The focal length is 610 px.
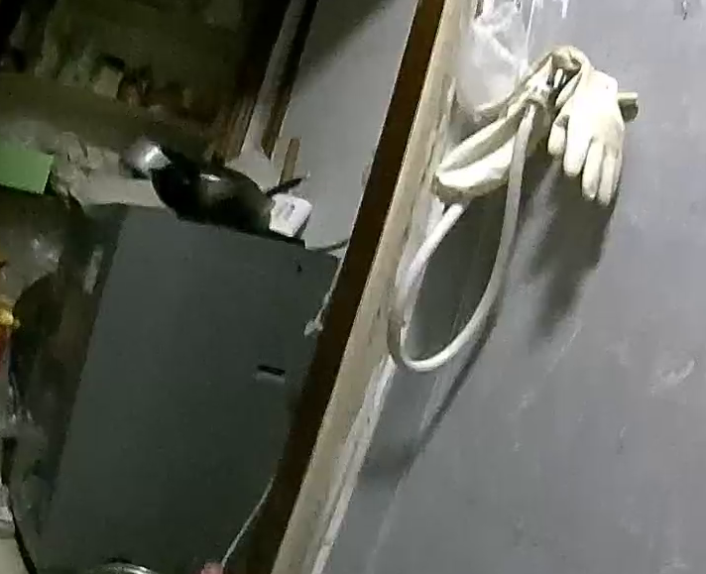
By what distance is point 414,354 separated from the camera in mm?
946

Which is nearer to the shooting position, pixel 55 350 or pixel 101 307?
pixel 101 307

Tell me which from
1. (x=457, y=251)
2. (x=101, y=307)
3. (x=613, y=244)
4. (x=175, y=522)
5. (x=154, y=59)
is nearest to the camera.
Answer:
(x=613, y=244)

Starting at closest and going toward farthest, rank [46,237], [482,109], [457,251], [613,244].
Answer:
[613,244], [482,109], [457,251], [46,237]

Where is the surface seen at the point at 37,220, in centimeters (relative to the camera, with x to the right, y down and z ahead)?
(-93.0, -24.2, 166.7)

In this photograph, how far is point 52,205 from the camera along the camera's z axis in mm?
1689

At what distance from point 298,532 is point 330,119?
1124mm

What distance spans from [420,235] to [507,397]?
265 mm

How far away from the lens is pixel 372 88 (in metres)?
1.509

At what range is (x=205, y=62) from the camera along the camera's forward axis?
2.008 m

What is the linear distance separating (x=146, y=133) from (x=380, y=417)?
142.3 centimetres

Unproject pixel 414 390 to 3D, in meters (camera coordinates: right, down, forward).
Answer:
(0.100, 0.161, 0.961)

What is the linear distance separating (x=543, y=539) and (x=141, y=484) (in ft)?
2.584

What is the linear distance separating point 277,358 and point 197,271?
0.846 ft

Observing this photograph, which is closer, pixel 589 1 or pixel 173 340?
pixel 589 1

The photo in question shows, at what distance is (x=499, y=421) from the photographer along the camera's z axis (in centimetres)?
84.4

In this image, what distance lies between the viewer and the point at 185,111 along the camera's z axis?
1.982 meters

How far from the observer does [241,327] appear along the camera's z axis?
120.8cm

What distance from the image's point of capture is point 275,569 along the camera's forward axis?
923 millimetres

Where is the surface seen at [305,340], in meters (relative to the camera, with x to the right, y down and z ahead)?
(-0.101, 0.115, 1.296)

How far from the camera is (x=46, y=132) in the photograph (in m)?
1.738

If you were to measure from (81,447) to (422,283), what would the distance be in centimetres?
69.1

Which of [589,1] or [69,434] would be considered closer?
[589,1]
